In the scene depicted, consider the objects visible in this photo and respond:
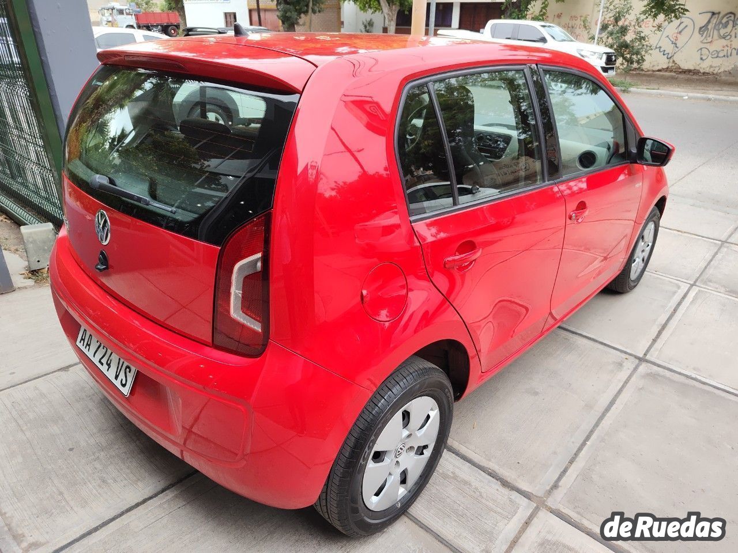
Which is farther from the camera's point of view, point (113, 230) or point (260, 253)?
point (113, 230)

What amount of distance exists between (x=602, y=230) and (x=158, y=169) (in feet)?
7.54

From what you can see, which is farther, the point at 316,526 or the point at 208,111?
the point at 316,526

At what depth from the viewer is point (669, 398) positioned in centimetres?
292

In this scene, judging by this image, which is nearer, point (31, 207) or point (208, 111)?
point (208, 111)

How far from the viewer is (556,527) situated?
84.0 inches

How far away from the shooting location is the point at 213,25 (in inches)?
1513

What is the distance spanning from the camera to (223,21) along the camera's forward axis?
39.1 m

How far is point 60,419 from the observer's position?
2527 mm

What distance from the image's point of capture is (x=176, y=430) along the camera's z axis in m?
1.76

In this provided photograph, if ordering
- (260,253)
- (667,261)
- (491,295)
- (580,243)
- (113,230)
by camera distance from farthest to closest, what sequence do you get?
(667,261) → (580,243) → (491,295) → (113,230) → (260,253)

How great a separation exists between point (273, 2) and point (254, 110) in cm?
3911

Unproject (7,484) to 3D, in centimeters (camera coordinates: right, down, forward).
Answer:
(-144, 83, 217)

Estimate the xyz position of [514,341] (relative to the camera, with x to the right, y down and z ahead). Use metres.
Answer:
(0.66, 0.30, 2.49)

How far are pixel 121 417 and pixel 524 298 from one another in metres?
1.93

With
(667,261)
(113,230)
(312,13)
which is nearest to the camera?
(113,230)

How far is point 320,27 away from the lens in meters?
36.4

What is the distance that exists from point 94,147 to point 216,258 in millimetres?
867

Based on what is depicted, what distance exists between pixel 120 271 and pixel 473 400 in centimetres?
182

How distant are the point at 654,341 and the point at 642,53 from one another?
21929 mm

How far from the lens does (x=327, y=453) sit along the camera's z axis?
5.42ft

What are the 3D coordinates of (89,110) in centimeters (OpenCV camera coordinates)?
(-108, -64, 212)

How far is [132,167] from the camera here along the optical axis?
72.0 inches
